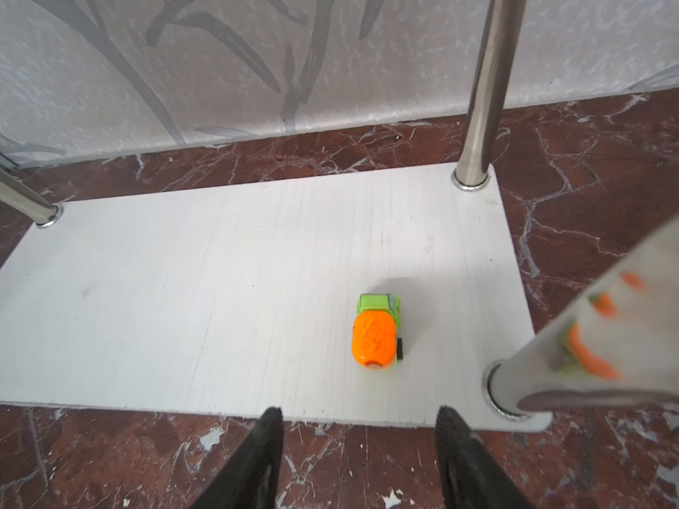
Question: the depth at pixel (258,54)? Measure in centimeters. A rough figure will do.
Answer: 39 cm

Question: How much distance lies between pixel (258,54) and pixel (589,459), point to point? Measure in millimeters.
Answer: 513 mm

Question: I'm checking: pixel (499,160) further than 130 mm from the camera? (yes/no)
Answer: yes

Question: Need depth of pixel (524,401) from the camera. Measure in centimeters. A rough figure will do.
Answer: 14 cm

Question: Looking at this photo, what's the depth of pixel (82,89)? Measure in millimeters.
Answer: 463 mm

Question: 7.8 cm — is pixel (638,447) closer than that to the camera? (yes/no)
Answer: no

